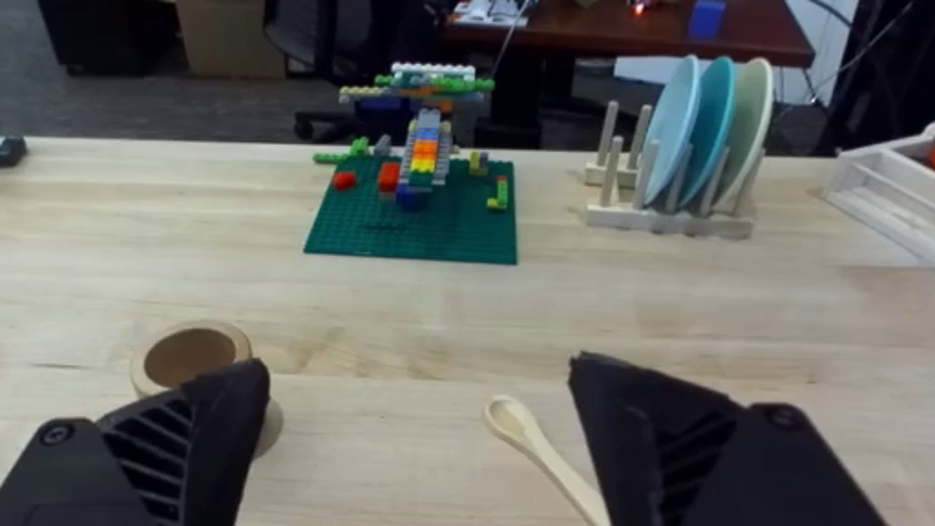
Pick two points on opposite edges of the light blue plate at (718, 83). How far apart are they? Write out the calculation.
Actual size ≈ 9.9 cm
Opposite edges: (700, 190), (723, 57)
Size in the image = sqrt((723 - 700)^2 + (190 - 57)^2) = 135 px
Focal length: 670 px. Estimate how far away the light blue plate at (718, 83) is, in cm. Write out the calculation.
Distance = focal length * actual size / size in the image = 670 * 9.9 / 135 = 49.1 cm
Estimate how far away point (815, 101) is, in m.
2.578
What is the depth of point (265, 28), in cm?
217.0
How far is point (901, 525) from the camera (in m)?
0.328
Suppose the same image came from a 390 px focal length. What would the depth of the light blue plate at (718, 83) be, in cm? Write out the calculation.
Distance = focal length * actual size / size in the image = 390 * 9.9 / 135 = 28.6 cm
